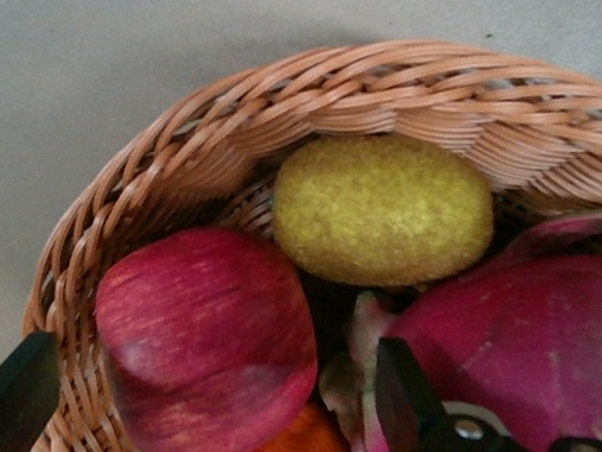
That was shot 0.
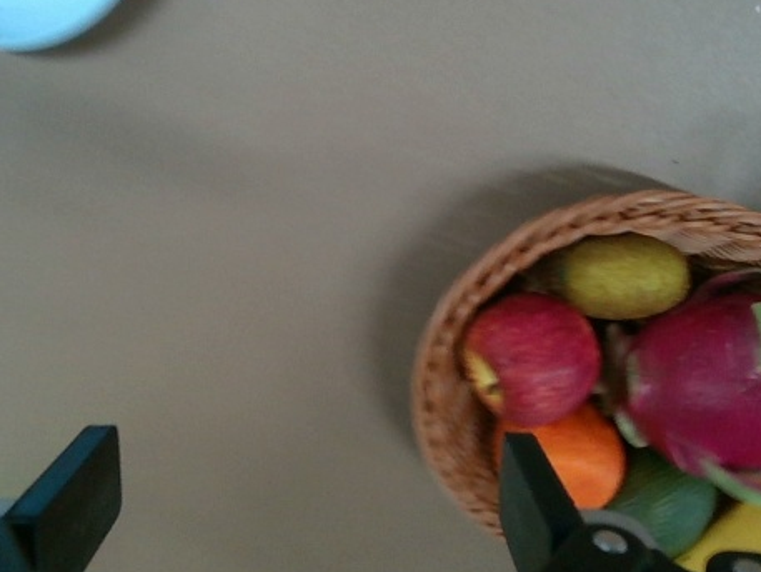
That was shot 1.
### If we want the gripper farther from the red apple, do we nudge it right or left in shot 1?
left

